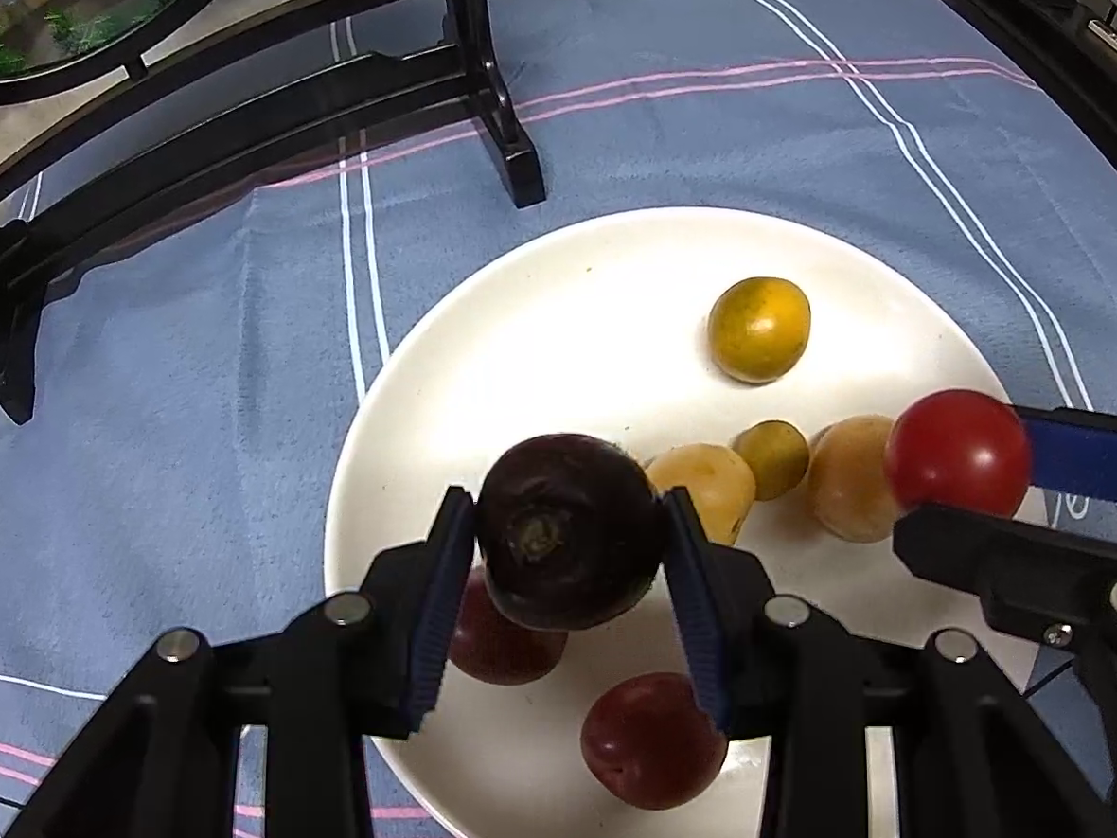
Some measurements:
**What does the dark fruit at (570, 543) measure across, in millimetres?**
approximately 37 millimetres

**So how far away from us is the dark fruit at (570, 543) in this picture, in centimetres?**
approximately 11 centimetres

